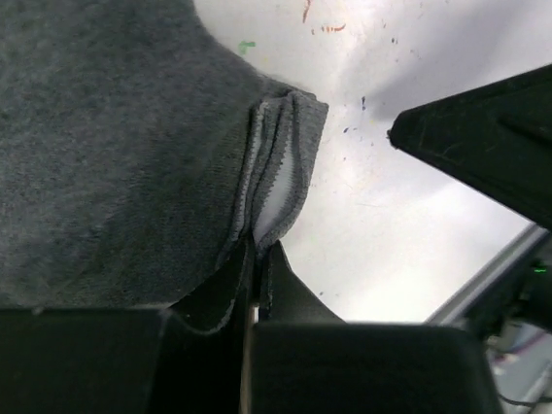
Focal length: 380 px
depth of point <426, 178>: 23.0 cm
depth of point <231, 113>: 13.3 cm
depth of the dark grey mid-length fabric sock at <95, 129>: 10.8 cm
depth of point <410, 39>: 18.4 cm
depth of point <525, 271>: 37.2 cm
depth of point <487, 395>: 3.1 cm
